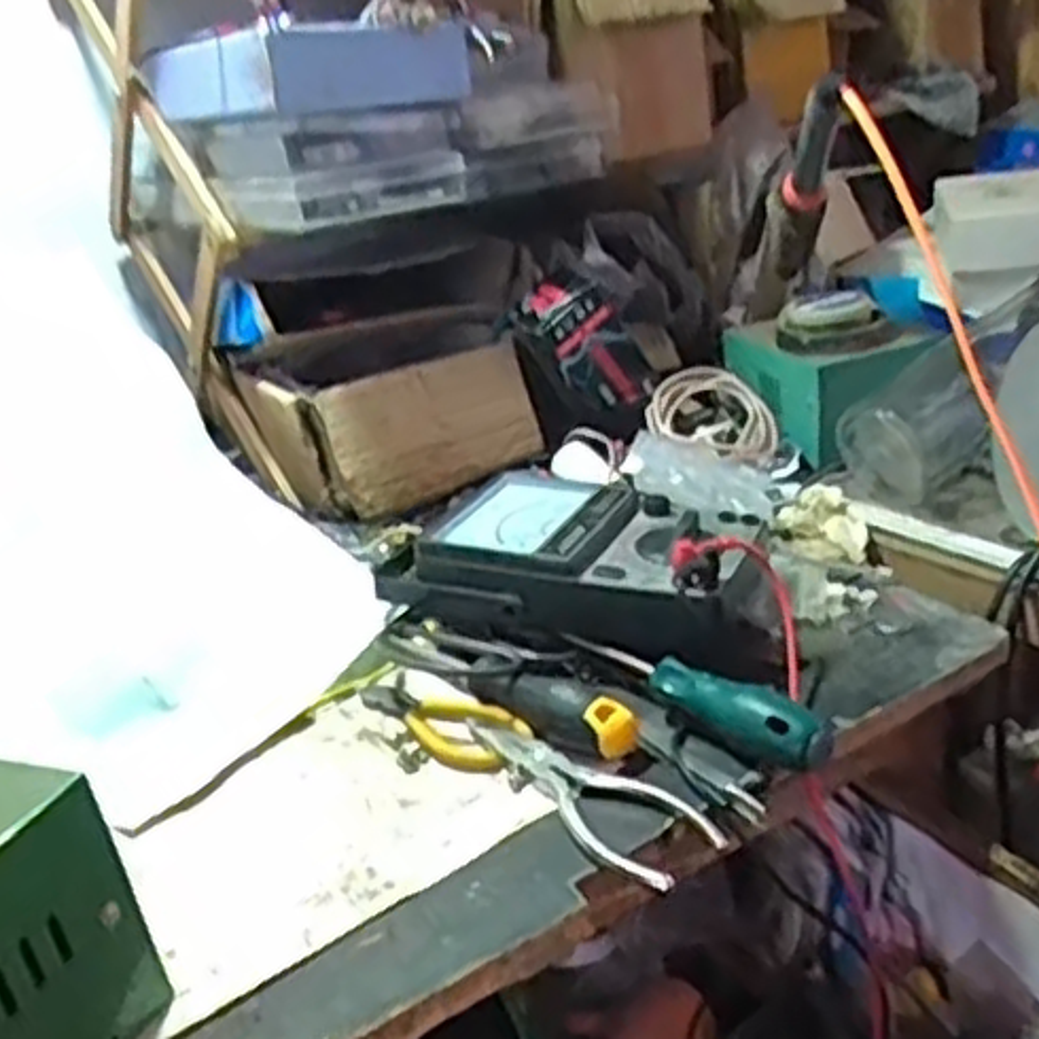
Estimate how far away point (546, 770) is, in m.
0.555
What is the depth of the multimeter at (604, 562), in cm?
66.1
